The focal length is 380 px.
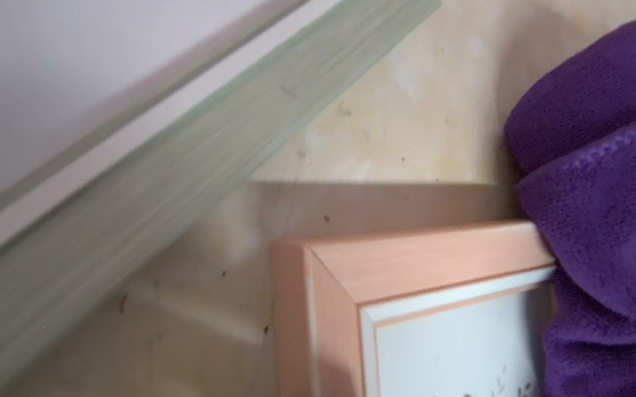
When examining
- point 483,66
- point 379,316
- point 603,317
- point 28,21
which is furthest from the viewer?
point 483,66

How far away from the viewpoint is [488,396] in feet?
0.423

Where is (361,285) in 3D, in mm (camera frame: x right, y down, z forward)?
(11, 20, 92)

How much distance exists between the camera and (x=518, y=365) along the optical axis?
13.9 centimetres

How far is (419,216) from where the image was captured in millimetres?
132

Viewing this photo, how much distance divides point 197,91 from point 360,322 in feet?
0.207

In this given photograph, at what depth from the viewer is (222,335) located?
95 millimetres

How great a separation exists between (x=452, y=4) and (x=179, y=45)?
107mm

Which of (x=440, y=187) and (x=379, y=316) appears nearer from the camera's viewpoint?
(x=379, y=316)

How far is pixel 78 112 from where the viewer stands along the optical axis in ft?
0.260

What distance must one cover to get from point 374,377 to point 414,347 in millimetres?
19

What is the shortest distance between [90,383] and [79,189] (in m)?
0.039

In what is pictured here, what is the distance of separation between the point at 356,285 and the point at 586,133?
4.15 inches

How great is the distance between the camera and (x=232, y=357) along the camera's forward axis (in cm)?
9.6

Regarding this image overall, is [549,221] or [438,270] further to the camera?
[549,221]

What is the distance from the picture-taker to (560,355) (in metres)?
0.129

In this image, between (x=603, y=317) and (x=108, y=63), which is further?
(x=603, y=317)

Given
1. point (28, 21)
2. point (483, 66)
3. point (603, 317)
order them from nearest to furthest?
point (28, 21) < point (603, 317) < point (483, 66)

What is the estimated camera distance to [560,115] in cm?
14.0

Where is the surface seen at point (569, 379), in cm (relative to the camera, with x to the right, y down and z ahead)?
(8.7, 5.9, 13.0)

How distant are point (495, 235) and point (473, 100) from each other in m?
0.058

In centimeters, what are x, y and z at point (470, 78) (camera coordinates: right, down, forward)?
(6.0, -4.3, 15.0)

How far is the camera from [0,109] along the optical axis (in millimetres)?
73
